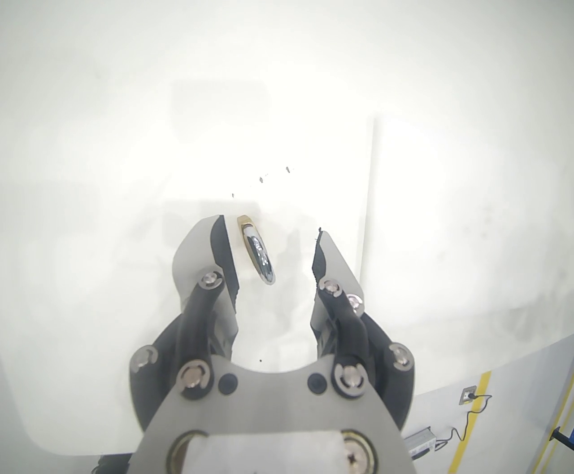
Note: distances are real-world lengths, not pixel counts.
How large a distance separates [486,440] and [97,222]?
258.0 centimetres

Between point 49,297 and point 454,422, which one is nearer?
point 49,297

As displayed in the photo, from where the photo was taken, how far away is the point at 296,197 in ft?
0.570

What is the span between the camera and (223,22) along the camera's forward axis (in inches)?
5.56

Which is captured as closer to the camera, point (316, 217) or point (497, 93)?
point (316, 217)

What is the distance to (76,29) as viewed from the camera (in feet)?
0.394

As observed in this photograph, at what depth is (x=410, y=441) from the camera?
1.114 meters

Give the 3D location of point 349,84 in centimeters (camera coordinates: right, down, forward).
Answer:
(5.7, -12.4, 17.0)

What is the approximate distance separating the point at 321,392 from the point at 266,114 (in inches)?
6.65

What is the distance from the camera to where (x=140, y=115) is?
13.8cm

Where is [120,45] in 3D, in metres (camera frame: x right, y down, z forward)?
(-0.104, -0.125, 0.129)

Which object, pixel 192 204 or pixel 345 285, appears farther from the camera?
pixel 192 204

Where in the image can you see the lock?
[256,249]

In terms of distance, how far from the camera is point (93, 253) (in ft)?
0.473

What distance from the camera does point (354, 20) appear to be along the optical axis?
16.2 cm

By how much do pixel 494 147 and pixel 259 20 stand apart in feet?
0.880

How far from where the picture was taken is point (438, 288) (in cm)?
22.9

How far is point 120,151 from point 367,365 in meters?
0.181
